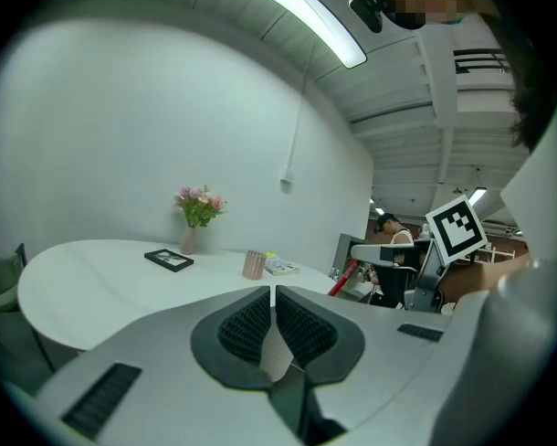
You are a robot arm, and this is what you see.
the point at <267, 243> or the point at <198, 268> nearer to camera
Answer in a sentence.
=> Of the point at <267, 243> and the point at <198, 268>, the shallower in depth is the point at <198, 268>.
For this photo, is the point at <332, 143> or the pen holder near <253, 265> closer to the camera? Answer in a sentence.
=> Out of the point at <332, 143> and the pen holder near <253, 265>, closest to the camera is the pen holder near <253, 265>.
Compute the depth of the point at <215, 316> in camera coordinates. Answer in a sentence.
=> In this image, the depth of the point at <215, 316> is roughly 62 mm.
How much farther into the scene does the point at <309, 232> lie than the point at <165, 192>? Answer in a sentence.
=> The point at <309, 232> sits deeper in the scene than the point at <165, 192>, by 722 mm.
